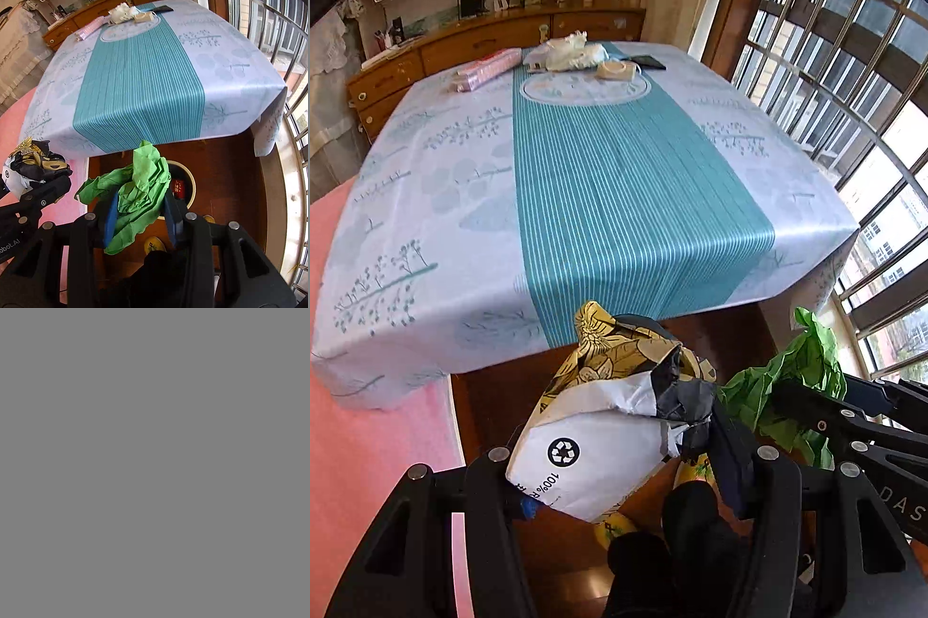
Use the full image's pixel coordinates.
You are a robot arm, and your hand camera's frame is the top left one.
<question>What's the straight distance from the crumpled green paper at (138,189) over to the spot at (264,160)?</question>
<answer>roughly 73 cm</answer>
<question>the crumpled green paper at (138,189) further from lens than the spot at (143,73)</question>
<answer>no</answer>
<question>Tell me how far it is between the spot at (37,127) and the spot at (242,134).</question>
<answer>roughly 99 cm</answer>
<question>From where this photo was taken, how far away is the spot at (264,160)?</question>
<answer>roughly 56 cm</answer>
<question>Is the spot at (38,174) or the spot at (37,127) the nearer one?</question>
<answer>the spot at (38,174)</answer>
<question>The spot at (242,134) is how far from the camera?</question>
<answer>roughly 78 cm</answer>
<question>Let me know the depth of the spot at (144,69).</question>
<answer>roughly 24 cm</answer>
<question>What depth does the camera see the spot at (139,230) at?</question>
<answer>roughly 9 cm</answer>
